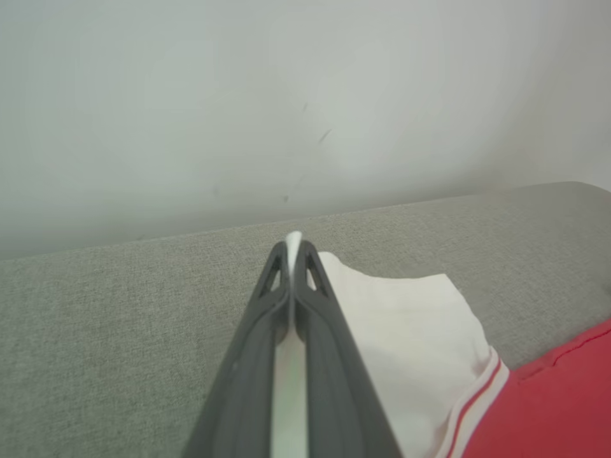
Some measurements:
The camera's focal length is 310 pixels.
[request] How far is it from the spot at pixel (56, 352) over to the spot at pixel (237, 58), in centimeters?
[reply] Around 25.1 cm.
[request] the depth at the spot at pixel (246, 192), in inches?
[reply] Roughly 14.4 in from the viewpoint.
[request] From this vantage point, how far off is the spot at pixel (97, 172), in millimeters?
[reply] Roughly 272 mm.
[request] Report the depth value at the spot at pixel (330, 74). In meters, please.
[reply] 0.311 m, roughly.
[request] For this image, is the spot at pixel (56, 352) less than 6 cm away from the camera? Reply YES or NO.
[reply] NO
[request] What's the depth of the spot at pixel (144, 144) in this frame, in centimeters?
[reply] 27.4 cm from the camera.
